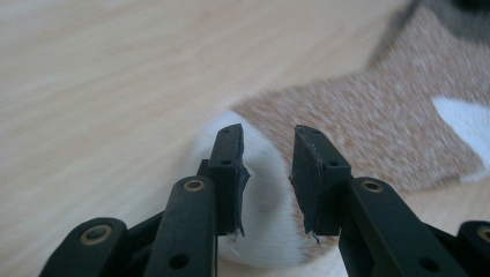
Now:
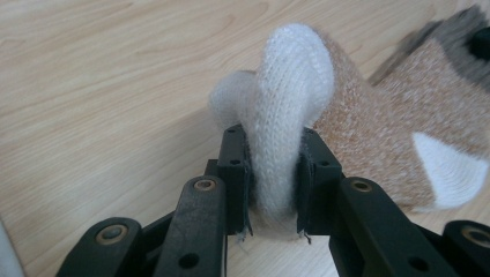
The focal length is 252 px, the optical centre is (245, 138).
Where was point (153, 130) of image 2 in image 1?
[126, 128]
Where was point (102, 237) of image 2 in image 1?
on the gripper
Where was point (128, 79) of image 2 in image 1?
[98, 79]
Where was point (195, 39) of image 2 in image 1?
[170, 36]
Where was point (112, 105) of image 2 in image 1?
[80, 106]
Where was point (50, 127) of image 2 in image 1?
out of view
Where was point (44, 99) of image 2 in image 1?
out of view
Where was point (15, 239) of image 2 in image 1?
out of view
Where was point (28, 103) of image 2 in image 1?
out of view
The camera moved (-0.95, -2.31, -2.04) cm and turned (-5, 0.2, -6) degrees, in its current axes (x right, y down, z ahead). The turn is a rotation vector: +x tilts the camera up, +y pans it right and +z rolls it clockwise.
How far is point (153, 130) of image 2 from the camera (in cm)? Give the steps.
Match in image 1: (126, 128)
Lens distortion: small
Corrected for the turn = (126, 128) rotated by (5, -0.2, 6) degrees = (127, 93)
Parallax in y = 93 - 130 = -37 px
Pixels from centre = 93 - 138 = -45 px
Depth = (focal length * move down - pixels from centre * move ahead) / parallax = (252 * (-2.31) - (-45) * (-2.04)) / (-37) = (-582.12 - 91.8) / (-37) = -673.92 / (-37) = 18.2 cm
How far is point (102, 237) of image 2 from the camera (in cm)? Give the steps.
Match in image 1: it moves with the camera, so can't triangulate
Depth: about 5.6 cm
